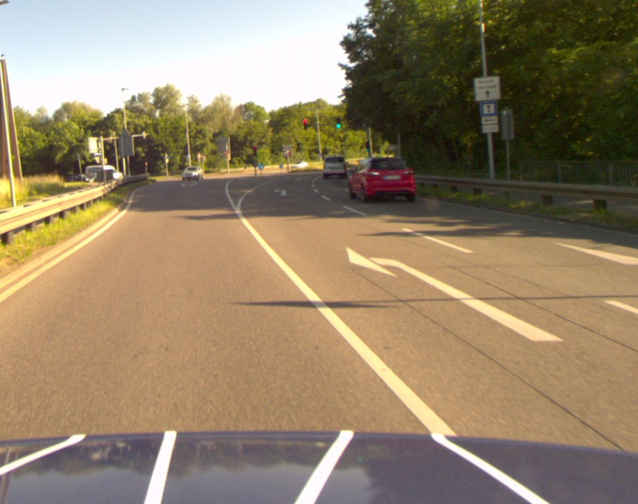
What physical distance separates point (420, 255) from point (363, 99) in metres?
26.7

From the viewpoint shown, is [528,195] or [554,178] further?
[554,178]

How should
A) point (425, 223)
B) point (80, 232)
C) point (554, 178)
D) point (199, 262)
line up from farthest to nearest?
point (554, 178) > point (425, 223) > point (80, 232) > point (199, 262)

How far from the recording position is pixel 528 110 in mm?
24219

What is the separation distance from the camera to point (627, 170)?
18.8m

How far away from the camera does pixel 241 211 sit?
18221mm

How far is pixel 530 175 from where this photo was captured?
77.8ft

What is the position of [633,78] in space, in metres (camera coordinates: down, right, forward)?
(-5.15, 8.62, 17.54)

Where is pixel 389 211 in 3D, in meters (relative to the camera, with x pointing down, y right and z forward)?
(-1.33, 1.99, 17.76)

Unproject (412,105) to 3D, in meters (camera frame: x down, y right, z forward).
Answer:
(-7.26, 4.31, 27.16)

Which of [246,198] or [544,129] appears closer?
[544,129]

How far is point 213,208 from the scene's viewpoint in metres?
19.3

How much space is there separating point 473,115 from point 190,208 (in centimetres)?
2252

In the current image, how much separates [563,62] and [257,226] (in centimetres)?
1165

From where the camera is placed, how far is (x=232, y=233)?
41.4 ft

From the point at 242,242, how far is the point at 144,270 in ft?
11.8

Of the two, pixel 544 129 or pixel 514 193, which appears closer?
pixel 514 193

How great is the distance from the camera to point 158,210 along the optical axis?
1773cm

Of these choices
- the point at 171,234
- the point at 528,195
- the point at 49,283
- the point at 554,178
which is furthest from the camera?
the point at 554,178

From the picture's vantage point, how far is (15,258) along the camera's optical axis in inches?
293

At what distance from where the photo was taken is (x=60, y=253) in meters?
8.67

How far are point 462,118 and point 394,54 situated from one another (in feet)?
30.1

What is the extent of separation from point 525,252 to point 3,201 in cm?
2224
